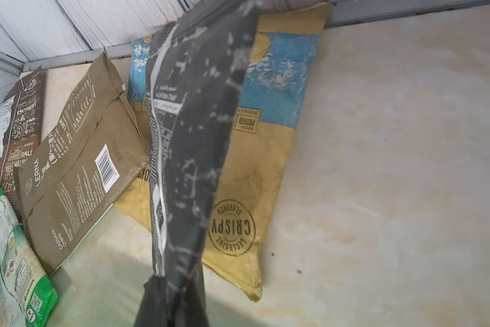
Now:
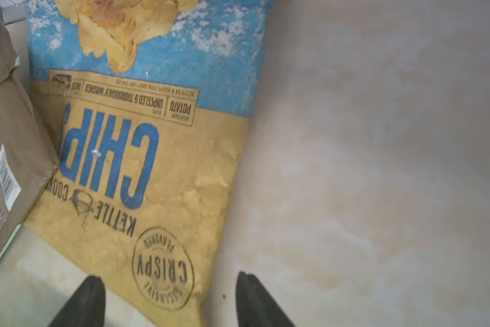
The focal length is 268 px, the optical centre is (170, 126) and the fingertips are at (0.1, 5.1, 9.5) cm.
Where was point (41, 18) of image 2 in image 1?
[143, 59]
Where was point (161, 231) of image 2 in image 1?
[231, 202]
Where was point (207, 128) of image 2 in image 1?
[266, 134]
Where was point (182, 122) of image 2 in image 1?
[248, 131]
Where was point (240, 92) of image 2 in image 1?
[290, 112]
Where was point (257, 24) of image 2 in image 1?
[302, 72]
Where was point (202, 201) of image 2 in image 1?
[262, 180]
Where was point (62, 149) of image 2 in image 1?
[152, 148]
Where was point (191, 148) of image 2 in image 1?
[255, 147]
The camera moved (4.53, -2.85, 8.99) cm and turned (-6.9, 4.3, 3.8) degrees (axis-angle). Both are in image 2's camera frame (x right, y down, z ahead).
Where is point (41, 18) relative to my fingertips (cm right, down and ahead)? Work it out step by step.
In image 1: (143, 59)
Lens distortion: small
Without the rotation = (143, 59) rotated by (6.9, -4.3, -3.8) degrees = (115, 25)
Shift in x = 115 - 41 = 74 px
Pixels from centre = 115 - 170 = -55 px
Depth = (focal length * move right - pixels from centre * move ahead) / shift = (268 * 4.53 - (-55) * 8.99) / 74 = (1214.04 - (-494.45)) / 74 = 1708.49 / 74 = 23.1 cm
Right of the camera: about -11.1 cm
Down from the camera: about -8.7 cm
From the fingertips = (right, down, depth) - fingertips = (-11.1, -8.7, 23.1) - (0.1, 5.1, 9.5) = (-11.2, -13.8, 13.6) cm
If I closed now, would that point be between the fingertips? no
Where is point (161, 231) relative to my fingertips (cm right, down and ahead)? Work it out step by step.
In image 1: (231, 202)
Lens distortion: small
Without the rotation = (231, 202) rotated by (6.9, -4.3, -3.8) degrees = (213, 164)
Shift in y = 164 - 231 = -67 px
Pixels from centre = 164 - 126 = 38 px
Depth = (focal length * move down - pixels from centre * move ahead) / shift = (268 * (-2.85) - 38 * 8.99) / (-67) = (-763.8 - 341.62) / (-67) = -1105.42 / (-67) = 16.5 cm
Right of the camera: about -0.6 cm
Down from the camera: about 6.0 cm
From the fingertips = (right, down, depth) - fingertips = (-0.6, 6.0, 16.5) - (0.1, 5.1, 9.5) = (-0.7, 0.9, 7.0) cm
If I closed now, would that point be between the fingertips? no
